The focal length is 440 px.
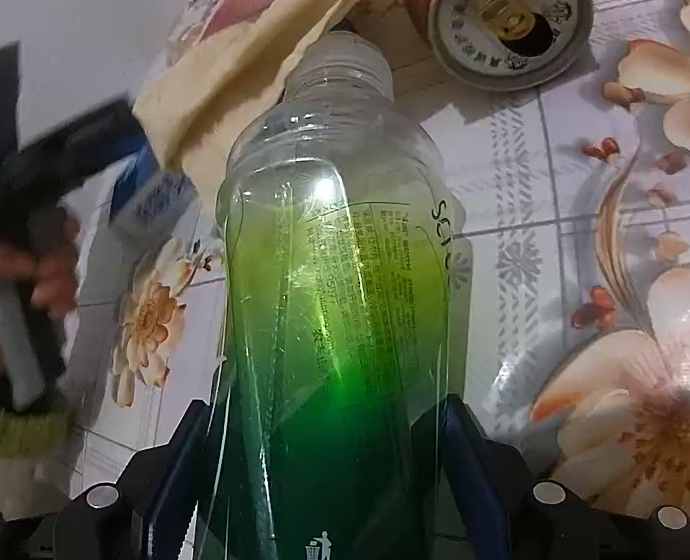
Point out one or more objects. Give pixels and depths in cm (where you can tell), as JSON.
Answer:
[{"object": "red drink can", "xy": [497, 0], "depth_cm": 11.6}, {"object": "clear green plastic bottle", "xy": [324, 345]}, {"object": "carton", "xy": [156, 201], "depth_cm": 25.9}, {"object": "flowered table", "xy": [641, 129], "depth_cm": 11.4}, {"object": "crumpled tan paper", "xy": [282, 36]}]

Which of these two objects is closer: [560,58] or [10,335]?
[560,58]

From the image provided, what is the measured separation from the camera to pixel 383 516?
8.2 centimetres

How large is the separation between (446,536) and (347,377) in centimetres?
6.4

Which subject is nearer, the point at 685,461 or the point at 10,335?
the point at 685,461

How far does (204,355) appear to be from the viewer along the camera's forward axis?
20.4cm

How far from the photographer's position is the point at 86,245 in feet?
1.20

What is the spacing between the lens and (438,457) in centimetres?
10.3

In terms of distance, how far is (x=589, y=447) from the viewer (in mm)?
97

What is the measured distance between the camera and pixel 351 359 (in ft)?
0.30

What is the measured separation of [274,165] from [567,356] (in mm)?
94

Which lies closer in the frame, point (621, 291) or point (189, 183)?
point (621, 291)

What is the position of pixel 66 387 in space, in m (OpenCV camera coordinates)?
(-0.230, 0.087, 0.306)

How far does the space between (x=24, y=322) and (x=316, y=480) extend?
223mm

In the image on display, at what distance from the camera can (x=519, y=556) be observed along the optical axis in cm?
6.6

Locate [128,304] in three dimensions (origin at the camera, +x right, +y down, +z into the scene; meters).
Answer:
(-0.146, 0.015, 0.274)

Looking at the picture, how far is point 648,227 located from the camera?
0.346 ft

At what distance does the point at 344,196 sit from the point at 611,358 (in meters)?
0.08
